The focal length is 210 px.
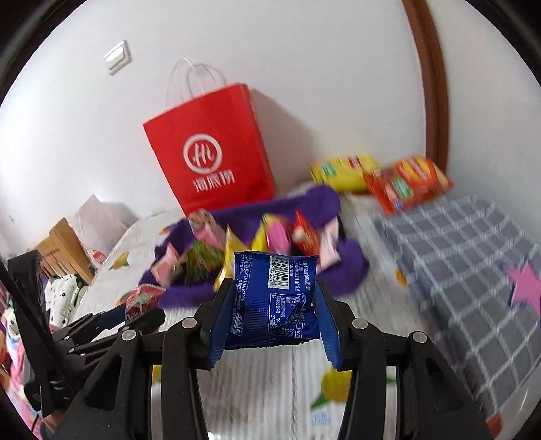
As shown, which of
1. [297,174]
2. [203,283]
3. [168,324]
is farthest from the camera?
[297,174]

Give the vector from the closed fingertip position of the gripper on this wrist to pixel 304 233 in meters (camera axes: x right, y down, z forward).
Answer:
(0.036, -0.034, 0.128)

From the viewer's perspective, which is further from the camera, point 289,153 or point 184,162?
point 289,153

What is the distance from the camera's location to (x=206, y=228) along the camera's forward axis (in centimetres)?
33.4

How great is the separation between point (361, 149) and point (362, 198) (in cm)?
17.5

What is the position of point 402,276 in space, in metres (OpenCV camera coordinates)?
(0.164, 0.059, 0.227)

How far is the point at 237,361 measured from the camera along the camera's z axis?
196 mm

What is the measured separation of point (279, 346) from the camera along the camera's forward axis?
0.203m

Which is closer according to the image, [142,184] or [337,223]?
[337,223]

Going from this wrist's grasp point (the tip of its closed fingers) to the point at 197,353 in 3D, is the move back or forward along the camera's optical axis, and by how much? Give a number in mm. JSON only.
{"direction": "back", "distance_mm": 68}

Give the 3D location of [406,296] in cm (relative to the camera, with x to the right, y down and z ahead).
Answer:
(15.8, 7.8, 20.5)

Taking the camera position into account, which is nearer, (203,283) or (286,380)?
(286,380)

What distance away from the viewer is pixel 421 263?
0.645 ft

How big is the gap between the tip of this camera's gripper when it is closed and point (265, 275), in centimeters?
1.9

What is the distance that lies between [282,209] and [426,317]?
304mm

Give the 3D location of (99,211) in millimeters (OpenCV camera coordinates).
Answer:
(-572, -62, 500)

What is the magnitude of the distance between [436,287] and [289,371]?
6.99 inches

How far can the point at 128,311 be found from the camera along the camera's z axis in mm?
168

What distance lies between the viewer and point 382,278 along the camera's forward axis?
0.778ft

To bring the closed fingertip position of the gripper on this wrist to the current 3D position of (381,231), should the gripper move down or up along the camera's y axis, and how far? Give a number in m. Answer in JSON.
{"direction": "up", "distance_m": 0.036}

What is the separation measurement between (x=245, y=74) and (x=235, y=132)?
0.173 metres

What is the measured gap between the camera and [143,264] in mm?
390

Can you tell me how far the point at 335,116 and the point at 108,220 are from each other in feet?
2.452

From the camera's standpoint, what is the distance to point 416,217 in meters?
0.270

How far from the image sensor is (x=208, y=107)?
0.330 m

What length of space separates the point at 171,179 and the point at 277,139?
27.0 centimetres

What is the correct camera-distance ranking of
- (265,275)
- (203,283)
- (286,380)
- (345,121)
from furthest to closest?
(345,121) > (203,283) > (286,380) > (265,275)
